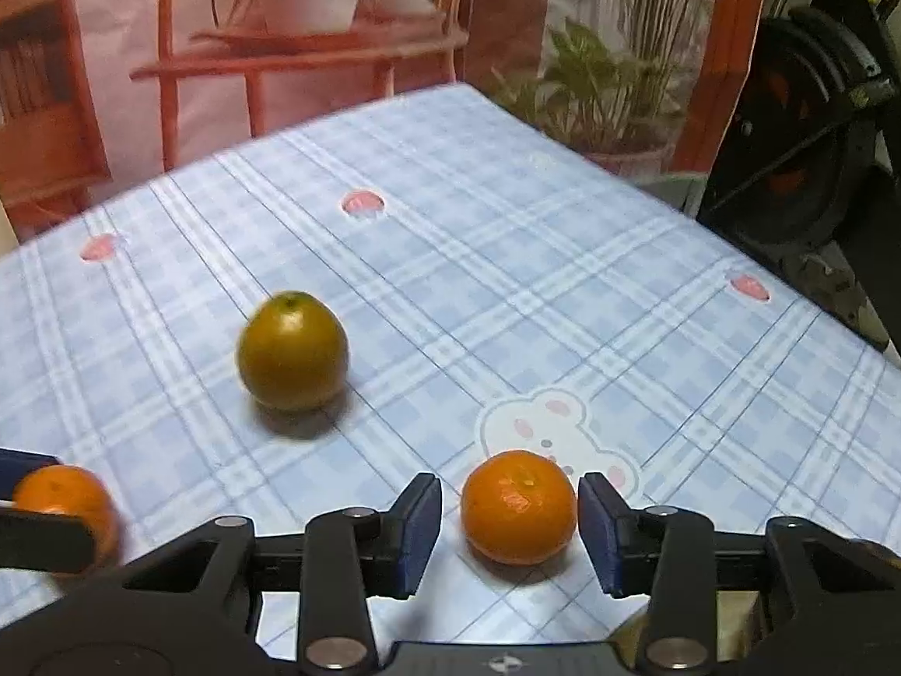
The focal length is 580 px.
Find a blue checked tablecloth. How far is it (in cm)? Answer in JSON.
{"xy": [588, 265], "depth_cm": 29.6}
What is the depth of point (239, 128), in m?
0.701
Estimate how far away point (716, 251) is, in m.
0.328
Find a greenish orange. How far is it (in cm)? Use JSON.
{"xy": [292, 351], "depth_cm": 18.8}
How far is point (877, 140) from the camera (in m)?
0.774
